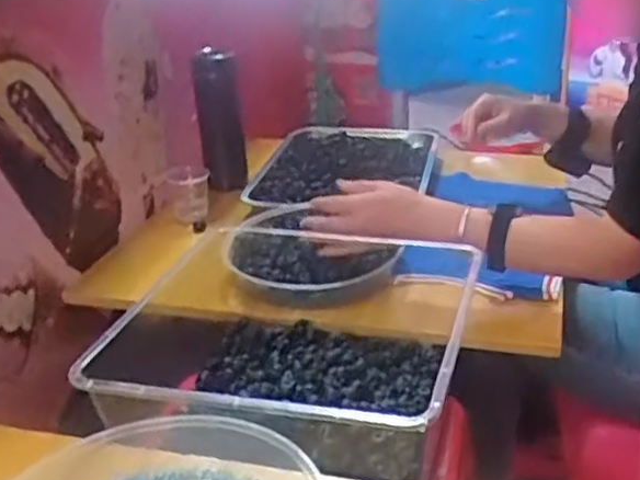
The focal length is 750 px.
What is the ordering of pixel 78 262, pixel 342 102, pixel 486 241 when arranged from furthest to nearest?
pixel 342 102, pixel 78 262, pixel 486 241

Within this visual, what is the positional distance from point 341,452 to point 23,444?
10.03 inches

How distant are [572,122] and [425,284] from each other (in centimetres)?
34.6

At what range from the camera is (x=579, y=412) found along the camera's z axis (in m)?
0.934

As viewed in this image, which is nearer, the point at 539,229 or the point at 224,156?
the point at 539,229

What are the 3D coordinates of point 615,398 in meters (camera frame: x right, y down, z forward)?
(0.369, 0.198, 0.914)

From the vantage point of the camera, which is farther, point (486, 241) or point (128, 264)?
point (128, 264)

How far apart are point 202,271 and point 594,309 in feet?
1.538

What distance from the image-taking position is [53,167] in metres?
0.910

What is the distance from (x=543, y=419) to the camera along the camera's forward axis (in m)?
0.946

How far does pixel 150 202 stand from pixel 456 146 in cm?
56.1

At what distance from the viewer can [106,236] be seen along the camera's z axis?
1007 mm

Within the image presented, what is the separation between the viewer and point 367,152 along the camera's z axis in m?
1.187

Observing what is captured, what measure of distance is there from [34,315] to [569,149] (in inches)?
30.29

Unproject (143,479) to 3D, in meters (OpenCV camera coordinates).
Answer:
(-0.130, 0.177, 0.571)

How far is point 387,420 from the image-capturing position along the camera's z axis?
52.9cm

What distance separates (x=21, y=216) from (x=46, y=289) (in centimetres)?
9.6

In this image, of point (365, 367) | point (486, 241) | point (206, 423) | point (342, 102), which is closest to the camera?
point (206, 423)

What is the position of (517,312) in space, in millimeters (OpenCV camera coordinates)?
(226, 83, 847)

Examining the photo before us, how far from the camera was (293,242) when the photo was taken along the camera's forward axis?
0.906 metres

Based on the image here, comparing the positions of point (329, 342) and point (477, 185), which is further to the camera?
point (477, 185)

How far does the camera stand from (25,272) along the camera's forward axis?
0.887 metres

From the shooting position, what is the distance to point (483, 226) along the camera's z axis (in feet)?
2.750
